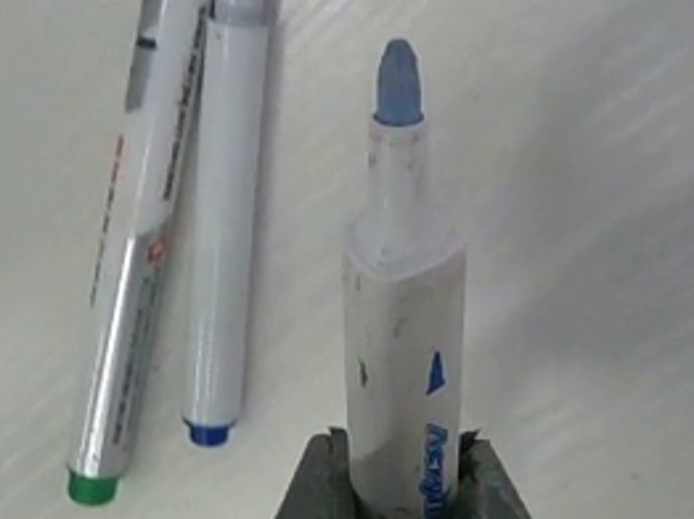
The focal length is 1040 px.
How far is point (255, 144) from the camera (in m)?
0.162
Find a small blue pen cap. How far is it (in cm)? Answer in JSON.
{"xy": [401, 72], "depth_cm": 9.3}
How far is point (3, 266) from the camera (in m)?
0.180
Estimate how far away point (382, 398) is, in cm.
10.7
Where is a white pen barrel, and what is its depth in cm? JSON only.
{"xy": [234, 72], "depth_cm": 15.6}
